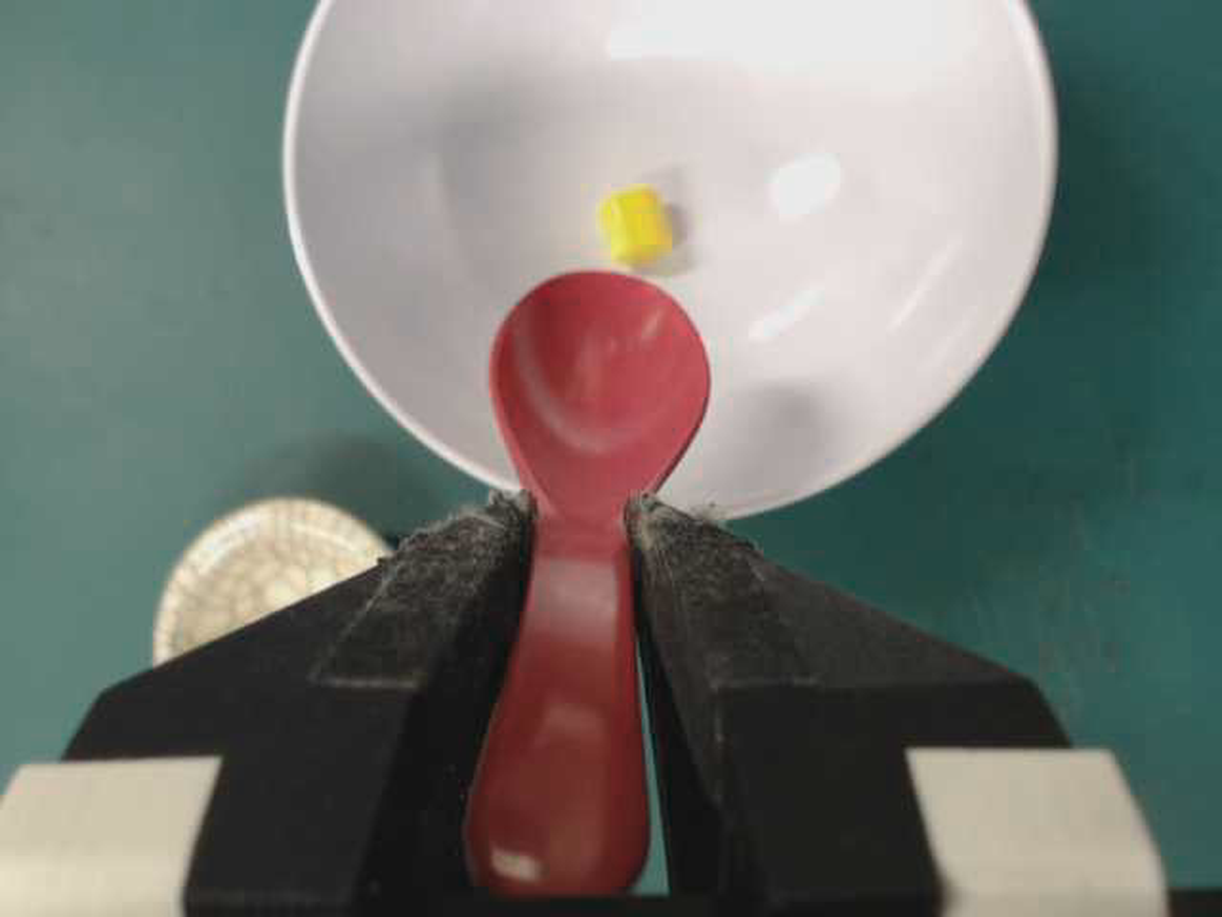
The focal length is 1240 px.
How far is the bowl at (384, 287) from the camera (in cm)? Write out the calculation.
Real span ≈ 14.4 cm
Edges: (296, 258), (1037, 258)
Apparent span = 1037 - 296 = 741 px
Depth = focal length · real span / apparent span = 1240 · 14.4 / 741 = 24.1 cm
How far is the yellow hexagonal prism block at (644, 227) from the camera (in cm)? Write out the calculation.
Real span ≈ 1.8 cm
Edges: (598, 227), (673, 227)
Apparent span = 673 - 598 = 75 px
Depth = focal length · real span / apparent span = 1240 · 1.8 / 75 = 29.8 cm
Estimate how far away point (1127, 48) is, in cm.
31.2
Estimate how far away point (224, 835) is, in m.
0.073
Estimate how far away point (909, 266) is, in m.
0.267
